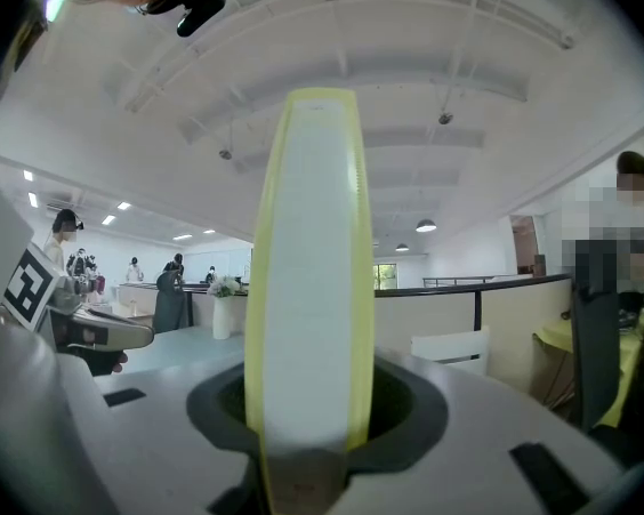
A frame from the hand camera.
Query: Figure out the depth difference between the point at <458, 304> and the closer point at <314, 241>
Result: 63.8cm
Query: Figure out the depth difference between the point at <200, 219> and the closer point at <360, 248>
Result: 305.6cm
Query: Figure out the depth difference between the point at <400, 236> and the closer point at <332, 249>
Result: 597.3cm
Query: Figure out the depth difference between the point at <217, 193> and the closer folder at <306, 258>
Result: 325.9cm
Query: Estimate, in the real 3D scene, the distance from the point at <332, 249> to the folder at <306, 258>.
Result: 1.0cm
